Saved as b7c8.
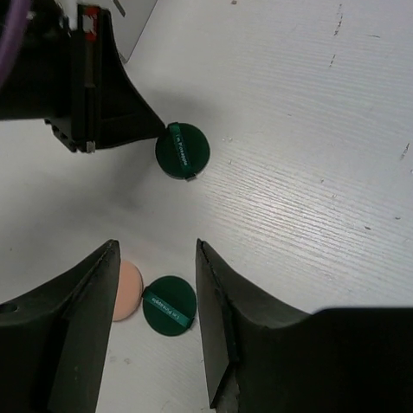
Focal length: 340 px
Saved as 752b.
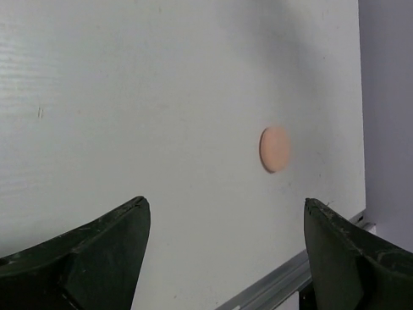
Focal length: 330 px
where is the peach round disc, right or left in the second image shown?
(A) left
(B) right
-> B
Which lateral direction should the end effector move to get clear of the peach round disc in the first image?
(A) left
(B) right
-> B
